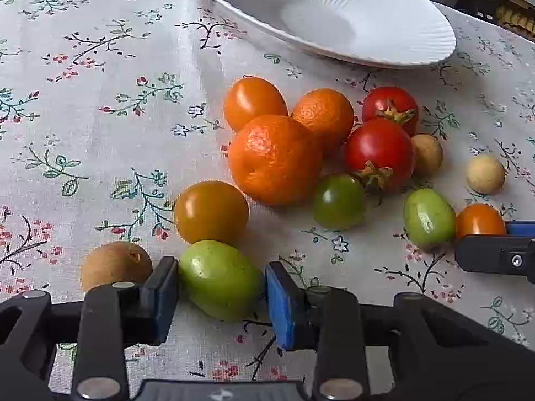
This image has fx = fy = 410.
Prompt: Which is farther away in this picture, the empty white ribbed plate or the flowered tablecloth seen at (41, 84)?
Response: The empty white ribbed plate

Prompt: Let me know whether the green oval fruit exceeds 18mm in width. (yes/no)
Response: Yes

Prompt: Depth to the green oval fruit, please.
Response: About 139mm

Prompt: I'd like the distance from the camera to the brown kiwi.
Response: About 142mm

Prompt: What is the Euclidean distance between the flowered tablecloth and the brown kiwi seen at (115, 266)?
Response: About 143mm

